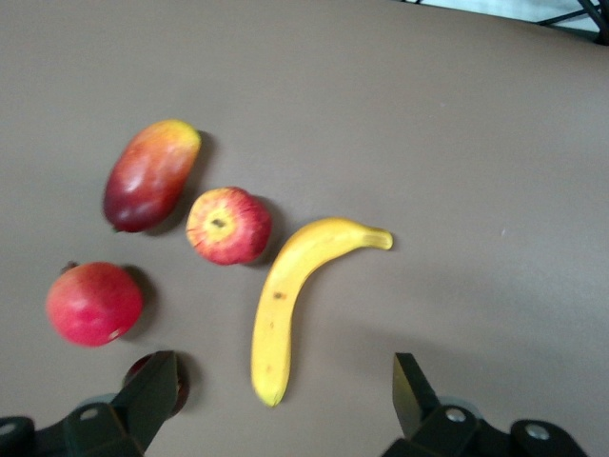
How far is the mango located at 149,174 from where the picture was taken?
Approximately 33.1 cm.
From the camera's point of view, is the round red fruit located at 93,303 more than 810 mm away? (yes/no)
No.
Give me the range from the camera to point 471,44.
Approximately 33.9 cm.
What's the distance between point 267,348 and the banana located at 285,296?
Approximately 4.9 cm.
